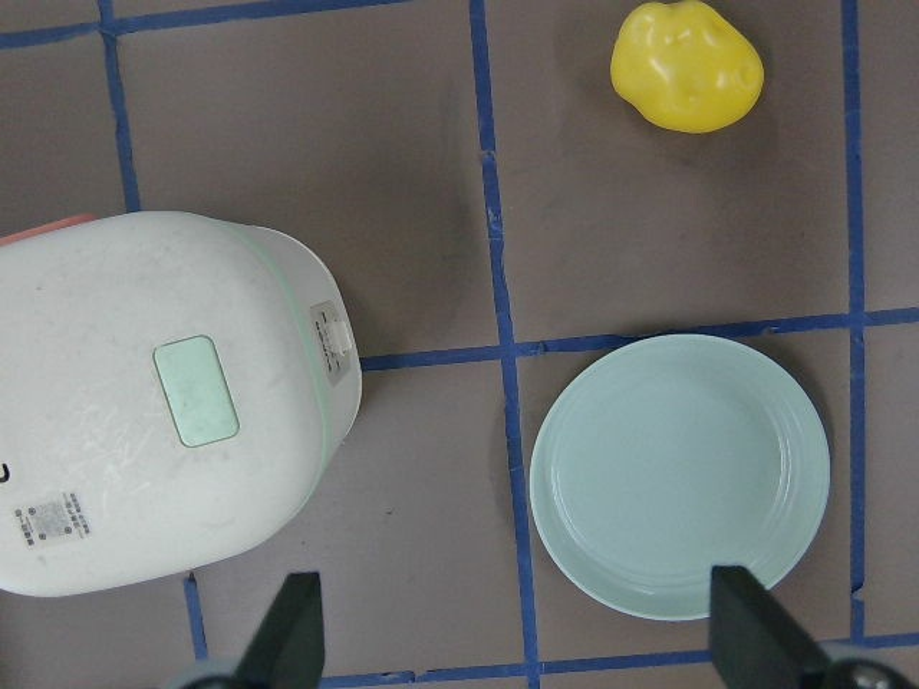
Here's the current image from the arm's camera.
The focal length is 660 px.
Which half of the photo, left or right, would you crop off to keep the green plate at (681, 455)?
Left
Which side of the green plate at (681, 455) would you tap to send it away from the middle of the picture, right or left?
Left
